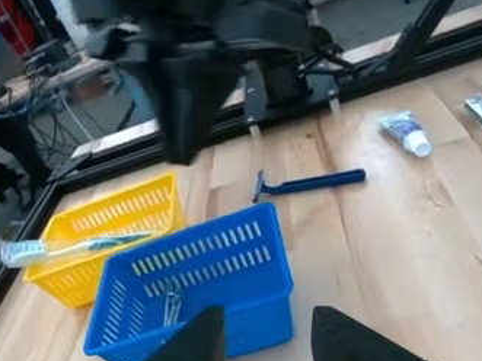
**From the tips of the fingers, how far is it to the light-blue toothbrush at pixel (72, 245), in centimetres?**
38.8 cm

**How far left or right should I steer the arm to line up with the dark blue razor at pixel (312, 184), in centimetres?**
right: 7.4 cm

**Given the gripper's current pointing direction, how far ahead of the fingertips is the dark blue razor at pixel (312, 184), in centimetres?**
37.6 cm

